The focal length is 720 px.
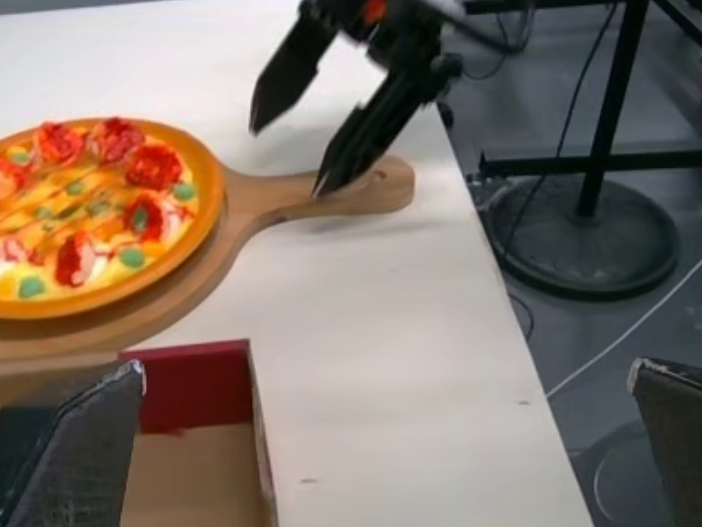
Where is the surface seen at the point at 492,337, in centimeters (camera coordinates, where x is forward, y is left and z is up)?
(34.3, -6.7, -3.6)

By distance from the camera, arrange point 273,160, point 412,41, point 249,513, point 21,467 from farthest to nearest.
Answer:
point 273,160, point 412,41, point 249,513, point 21,467

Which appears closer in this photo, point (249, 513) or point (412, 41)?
point (249, 513)

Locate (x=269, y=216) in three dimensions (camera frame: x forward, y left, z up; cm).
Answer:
(40.8, 4.6, 2.6)

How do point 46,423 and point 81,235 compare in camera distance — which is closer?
point 46,423

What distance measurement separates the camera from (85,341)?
0.338 m

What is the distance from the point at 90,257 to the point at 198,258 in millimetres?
54

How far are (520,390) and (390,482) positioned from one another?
76 millimetres

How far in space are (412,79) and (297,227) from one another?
0.340 feet

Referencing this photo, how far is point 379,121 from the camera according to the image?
0.372m

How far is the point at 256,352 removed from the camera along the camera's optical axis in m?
0.337

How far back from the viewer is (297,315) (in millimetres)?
356

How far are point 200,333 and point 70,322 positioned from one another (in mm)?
64

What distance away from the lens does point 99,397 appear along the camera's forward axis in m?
0.081

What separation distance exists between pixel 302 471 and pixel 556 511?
0.101 meters

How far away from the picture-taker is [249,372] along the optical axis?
279 mm

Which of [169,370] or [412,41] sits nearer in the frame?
[169,370]

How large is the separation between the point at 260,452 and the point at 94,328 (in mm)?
152

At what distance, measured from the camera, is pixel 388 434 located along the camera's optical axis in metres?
0.301

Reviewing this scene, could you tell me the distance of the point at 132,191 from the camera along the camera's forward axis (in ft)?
1.286

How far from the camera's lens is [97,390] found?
8.2 centimetres

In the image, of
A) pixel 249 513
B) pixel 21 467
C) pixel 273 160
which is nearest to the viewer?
pixel 21 467

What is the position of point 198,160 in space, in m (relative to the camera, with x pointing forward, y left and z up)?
(0.415, 0.088, 0.059)
